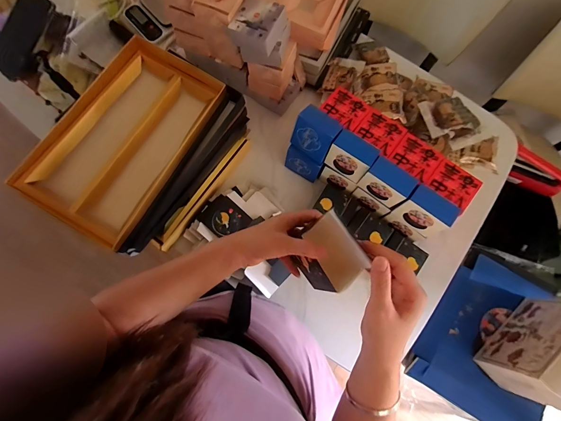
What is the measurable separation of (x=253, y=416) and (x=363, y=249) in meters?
0.21

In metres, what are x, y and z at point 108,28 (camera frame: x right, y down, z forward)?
(-0.458, -0.485, 0.754)

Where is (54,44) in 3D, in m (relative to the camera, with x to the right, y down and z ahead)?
(-0.609, -0.448, 0.756)

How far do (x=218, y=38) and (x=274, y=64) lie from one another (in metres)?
0.13

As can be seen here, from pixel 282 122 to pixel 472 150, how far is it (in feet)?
1.53

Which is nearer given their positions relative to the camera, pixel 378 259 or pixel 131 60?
pixel 378 259

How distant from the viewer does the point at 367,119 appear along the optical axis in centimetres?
62.1

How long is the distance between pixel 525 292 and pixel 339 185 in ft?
2.36

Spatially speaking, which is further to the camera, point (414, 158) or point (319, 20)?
point (319, 20)

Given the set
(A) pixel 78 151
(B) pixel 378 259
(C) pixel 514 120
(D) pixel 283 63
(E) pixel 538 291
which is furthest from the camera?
(C) pixel 514 120

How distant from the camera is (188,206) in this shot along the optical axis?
0.68 m

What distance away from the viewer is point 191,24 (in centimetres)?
62.1

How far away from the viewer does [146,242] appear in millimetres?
633

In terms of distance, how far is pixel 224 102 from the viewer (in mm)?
619

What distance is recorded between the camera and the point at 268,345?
424 mm

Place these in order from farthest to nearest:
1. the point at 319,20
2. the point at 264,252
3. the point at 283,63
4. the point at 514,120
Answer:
1. the point at 514,120
2. the point at 319,20
3. the point at 283,63
4. the point at 264,252

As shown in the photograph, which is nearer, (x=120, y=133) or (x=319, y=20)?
(x=120, y=133)

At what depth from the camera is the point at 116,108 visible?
23.63 inches

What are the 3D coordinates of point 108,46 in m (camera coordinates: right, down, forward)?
(-0.474, -0.452, 0.782)

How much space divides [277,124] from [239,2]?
0.953ft

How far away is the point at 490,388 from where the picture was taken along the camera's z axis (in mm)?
862

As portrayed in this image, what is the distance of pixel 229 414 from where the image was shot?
26.1cm

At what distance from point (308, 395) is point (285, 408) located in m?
0.15
